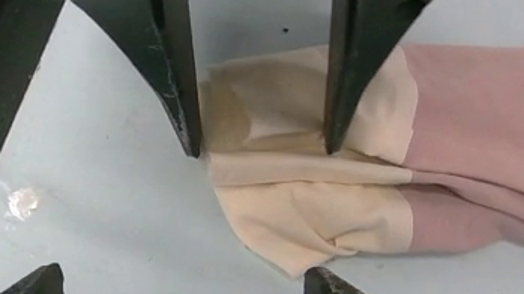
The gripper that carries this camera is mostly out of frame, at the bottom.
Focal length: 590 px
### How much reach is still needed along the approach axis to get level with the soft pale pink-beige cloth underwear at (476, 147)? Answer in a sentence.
Projected onto the approach axis, the distance from the fingertips to the soft pale pink-beige cloth underwear at (476, 147) comes to 8.3 cm.

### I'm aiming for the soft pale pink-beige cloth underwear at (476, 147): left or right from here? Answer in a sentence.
For alignment with the soft pale pink-beige cloth underwear at (476, 147), the direction of travel is right.

